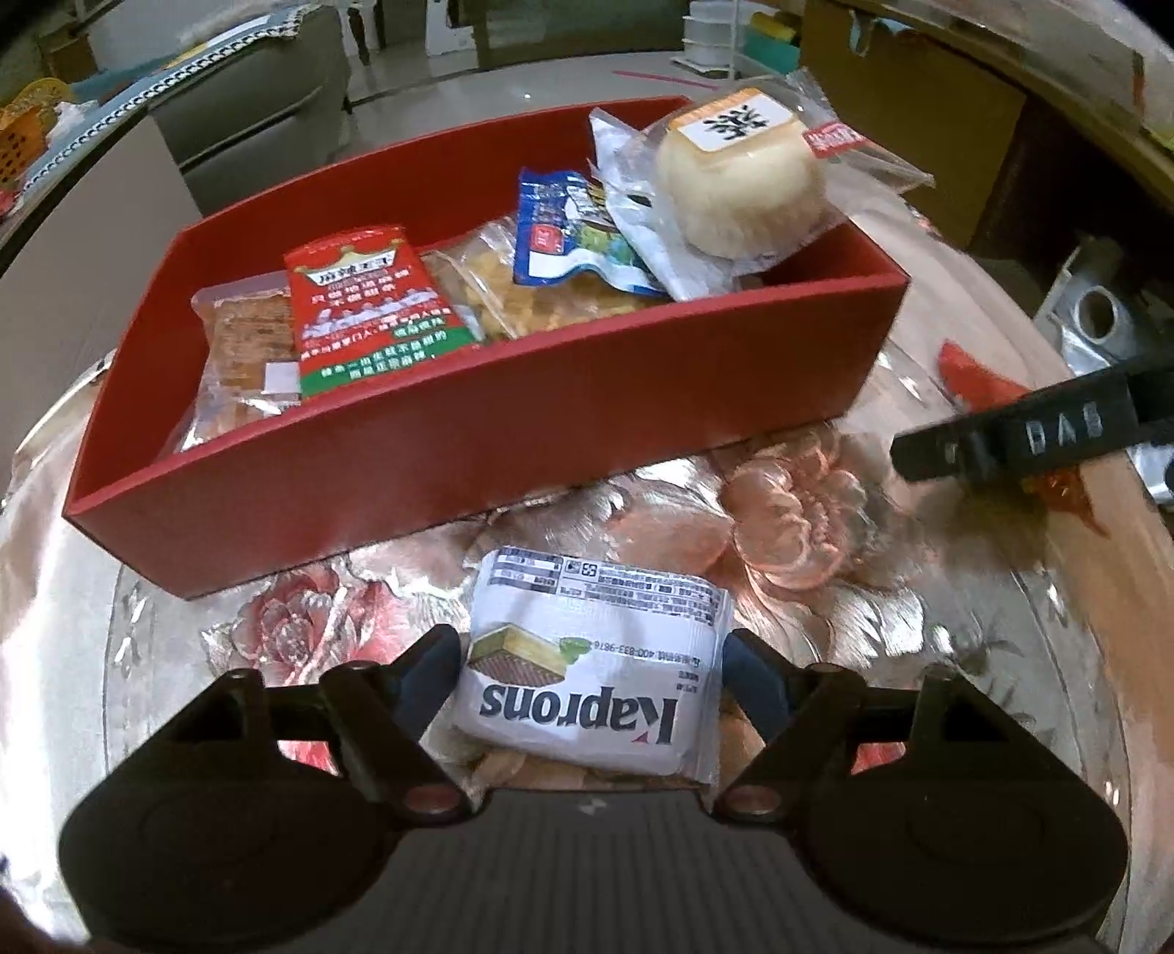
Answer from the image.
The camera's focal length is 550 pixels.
2.9 cm wide hole, the small white pack pass or not
Answer yes or no.
No
hey which is further back, the red packet near 368,306 or the small white pack
The red packet
